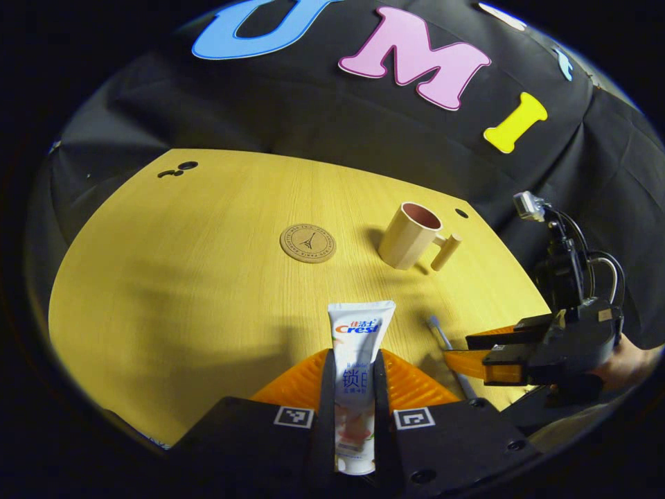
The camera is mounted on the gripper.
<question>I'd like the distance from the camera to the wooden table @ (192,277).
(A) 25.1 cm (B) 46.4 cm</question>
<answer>(A) 25.1 cm</answer>
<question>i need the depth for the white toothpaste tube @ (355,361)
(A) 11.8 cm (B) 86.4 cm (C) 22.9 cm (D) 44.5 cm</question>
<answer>(A) 11.8 cm</answer>
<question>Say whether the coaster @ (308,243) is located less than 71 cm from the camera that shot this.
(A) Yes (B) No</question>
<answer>(A) Yes</answer>
